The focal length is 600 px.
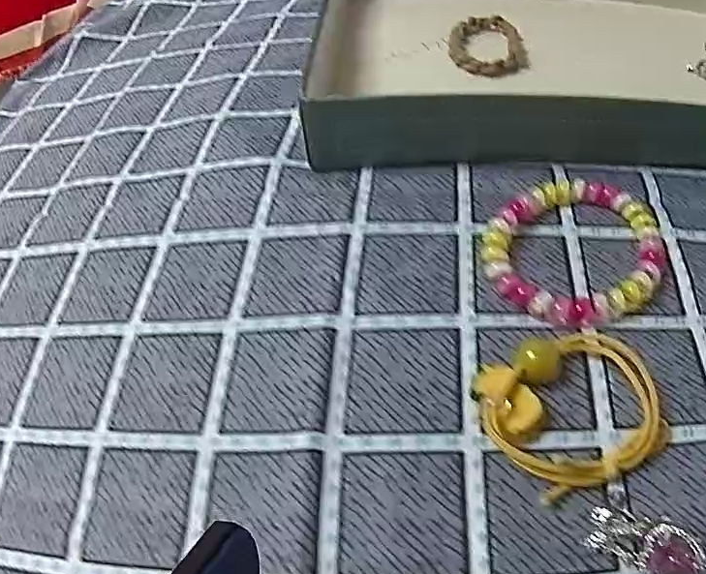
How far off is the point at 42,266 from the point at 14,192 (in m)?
0.073

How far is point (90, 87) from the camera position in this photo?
336 millimetres

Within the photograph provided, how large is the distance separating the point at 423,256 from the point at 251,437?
85 millimetres

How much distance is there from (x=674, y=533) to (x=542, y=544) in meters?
0.037

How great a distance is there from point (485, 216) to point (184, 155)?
0.141m

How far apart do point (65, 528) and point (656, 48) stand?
37.3cm

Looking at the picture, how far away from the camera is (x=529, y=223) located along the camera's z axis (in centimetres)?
21.3

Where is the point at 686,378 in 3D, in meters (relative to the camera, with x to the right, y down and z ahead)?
(0.102, 0.027, 0.162)

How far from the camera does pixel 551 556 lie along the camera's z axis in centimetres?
13.4

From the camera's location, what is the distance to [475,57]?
29.6 centimetres

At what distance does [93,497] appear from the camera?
0.529 feet

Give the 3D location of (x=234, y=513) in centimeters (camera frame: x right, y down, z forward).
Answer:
(-3.5, 6.0, 15.3)

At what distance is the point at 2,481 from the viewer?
0.168 meters

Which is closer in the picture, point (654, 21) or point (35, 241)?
point (35, 241)

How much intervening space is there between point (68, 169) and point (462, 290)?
0.209 meters

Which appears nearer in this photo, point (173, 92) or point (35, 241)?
point (35, 241)

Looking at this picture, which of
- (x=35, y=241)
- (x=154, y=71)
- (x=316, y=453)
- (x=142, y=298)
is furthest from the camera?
(x=154, y=71)

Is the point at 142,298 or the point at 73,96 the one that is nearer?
the point at 142,298

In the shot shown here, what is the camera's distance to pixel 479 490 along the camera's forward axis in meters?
0.149

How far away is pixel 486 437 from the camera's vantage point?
160 millimetres

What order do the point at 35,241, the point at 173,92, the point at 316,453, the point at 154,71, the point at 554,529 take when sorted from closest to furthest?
the point at 554,529 → the point at 316,453 → the point at 35,241 → the point at 173,92 → the point at 154,71

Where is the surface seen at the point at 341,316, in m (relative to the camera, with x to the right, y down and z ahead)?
(-0.004, 0.009, 0.193)

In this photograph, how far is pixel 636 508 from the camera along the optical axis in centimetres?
13.8
